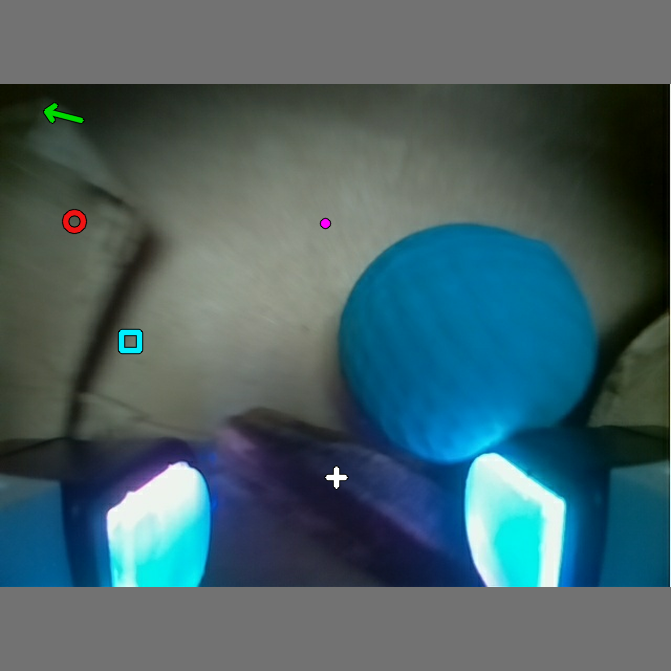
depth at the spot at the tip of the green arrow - 67 mm.
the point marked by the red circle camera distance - 65 mm.
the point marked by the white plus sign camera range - 69 mm.
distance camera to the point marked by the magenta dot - 75 mm.
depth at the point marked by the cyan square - 69 mm.
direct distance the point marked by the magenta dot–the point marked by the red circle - 50 mm.
